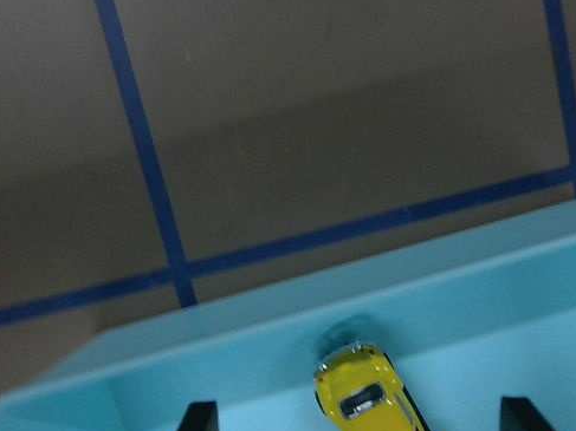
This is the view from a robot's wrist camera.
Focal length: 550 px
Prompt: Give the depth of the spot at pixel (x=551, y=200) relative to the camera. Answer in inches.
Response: 13.8 inches

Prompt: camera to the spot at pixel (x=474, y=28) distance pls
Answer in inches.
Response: 13.5 inches

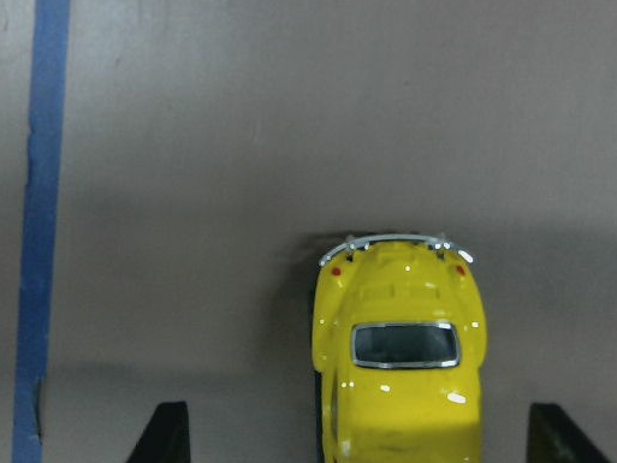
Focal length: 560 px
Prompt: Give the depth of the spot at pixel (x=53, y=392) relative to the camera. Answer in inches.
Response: 7.1 inches

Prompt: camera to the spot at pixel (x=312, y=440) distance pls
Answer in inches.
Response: 7.0 inches

